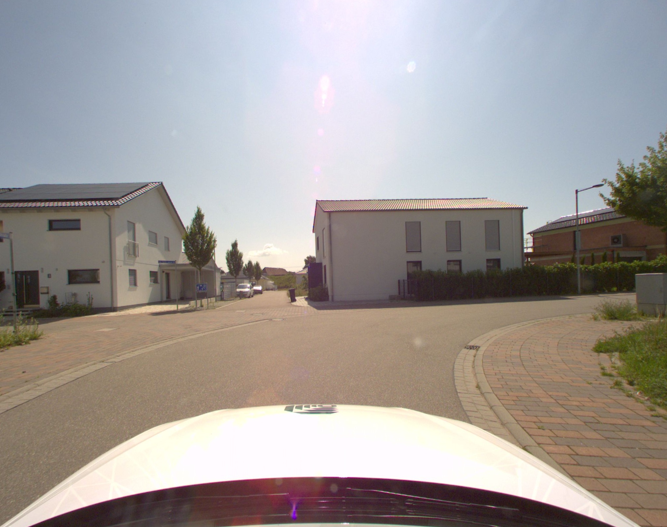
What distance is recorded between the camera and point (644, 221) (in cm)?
1288

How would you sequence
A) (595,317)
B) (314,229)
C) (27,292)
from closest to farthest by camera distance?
(595,317), (27,292), (314,229)

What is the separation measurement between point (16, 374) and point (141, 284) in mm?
17642

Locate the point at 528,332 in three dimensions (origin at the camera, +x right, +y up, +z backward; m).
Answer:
(5.33, -1.91, -9.22)

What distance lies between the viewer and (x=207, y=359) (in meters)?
6.13

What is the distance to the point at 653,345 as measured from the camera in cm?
554

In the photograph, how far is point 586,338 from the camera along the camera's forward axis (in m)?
8.05

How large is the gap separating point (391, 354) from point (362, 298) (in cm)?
1504

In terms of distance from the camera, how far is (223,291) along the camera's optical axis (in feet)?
107

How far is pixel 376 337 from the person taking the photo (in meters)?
8.79

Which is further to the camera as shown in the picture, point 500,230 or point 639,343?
point 500,230

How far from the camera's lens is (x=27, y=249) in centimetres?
1692

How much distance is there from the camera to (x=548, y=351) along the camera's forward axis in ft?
22.5

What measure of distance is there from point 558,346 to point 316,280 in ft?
61.6

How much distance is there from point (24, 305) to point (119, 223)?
707 cm

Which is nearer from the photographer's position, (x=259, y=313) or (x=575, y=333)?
(x=575, y=333)

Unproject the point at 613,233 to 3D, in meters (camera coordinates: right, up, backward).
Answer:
(25.52, 2.56, -32.07)

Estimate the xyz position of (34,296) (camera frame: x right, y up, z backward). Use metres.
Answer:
(-17.35, -1.86, -16.94)

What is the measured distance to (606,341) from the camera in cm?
720

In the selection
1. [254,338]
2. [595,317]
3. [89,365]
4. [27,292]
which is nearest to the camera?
[89,365]

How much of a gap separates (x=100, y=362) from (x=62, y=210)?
16.6 m

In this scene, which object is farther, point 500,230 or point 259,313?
point 500,230

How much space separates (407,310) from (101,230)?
1753 centimetres
